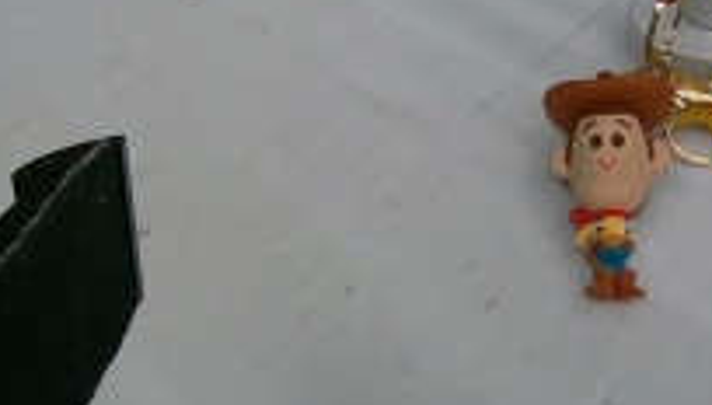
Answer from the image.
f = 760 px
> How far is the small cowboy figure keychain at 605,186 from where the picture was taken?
22.5 centimeters.
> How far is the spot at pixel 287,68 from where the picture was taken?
31.3 centimeters.
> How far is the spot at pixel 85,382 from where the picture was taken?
8.6 centimeters.
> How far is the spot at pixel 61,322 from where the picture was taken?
8.1 centimeters.
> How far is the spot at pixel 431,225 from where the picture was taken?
25.0 centimeters.
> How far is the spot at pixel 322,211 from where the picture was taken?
26.2 centimeters.
